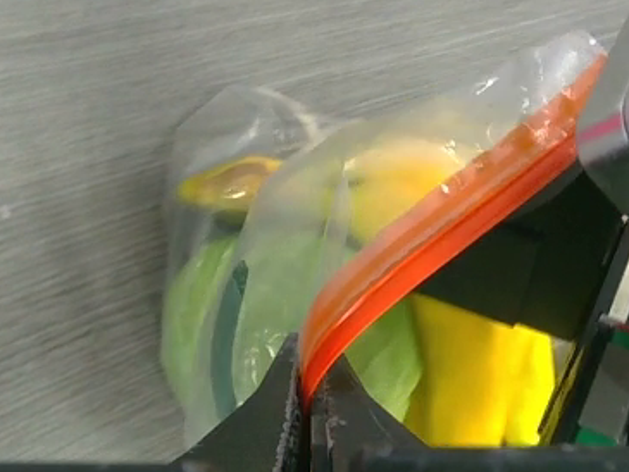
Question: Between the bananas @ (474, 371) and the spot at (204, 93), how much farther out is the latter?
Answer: By about 0.049m.

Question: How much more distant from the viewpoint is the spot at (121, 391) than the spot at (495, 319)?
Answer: About 0.042m further away.

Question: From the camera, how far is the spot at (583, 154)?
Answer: Estimated at 0.095m.

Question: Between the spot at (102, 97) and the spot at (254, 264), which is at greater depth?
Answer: The spot at (102, 97) is farther.

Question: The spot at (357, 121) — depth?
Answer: Close to 0.340m.

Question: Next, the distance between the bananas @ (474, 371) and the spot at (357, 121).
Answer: Roughly 0.145m.

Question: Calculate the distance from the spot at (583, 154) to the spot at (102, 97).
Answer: 0.222m

